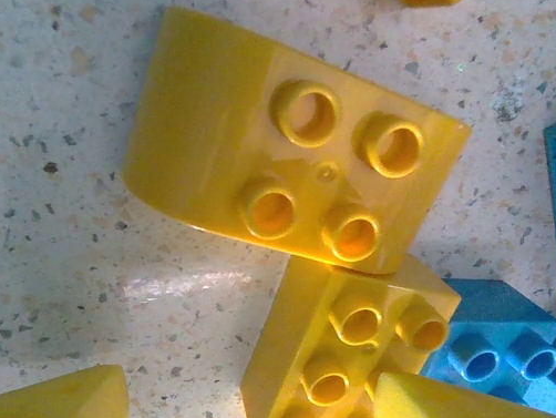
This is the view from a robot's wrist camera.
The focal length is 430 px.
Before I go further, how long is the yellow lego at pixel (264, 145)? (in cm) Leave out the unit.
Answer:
5.7
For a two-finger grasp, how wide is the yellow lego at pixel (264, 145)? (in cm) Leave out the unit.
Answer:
3.1
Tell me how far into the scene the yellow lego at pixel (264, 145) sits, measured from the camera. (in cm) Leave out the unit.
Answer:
6.7
